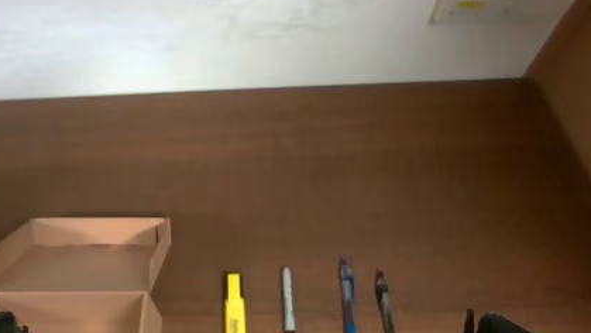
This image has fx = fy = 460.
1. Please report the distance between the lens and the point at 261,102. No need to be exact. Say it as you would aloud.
Eight hundred fourteen millimetres
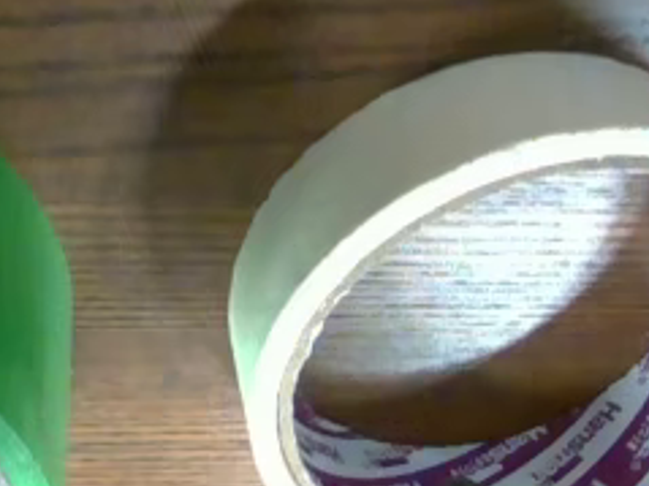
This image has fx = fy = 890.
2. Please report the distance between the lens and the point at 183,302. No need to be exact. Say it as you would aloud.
One hundred forty-nine millimetres
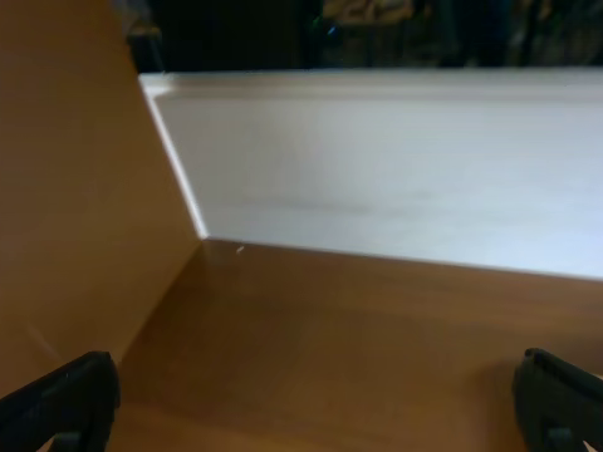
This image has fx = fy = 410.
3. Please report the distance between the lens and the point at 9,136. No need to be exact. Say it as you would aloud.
Five hundred sixty-five millimetres
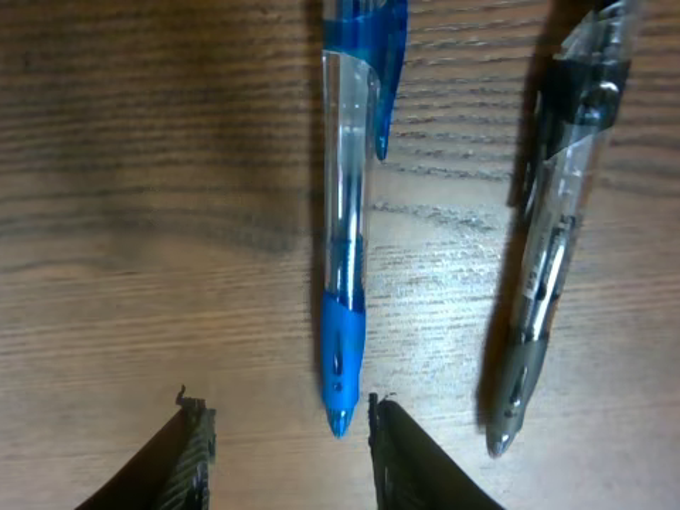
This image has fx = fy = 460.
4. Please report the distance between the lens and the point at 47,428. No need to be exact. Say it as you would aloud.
One hundred forty millimetres
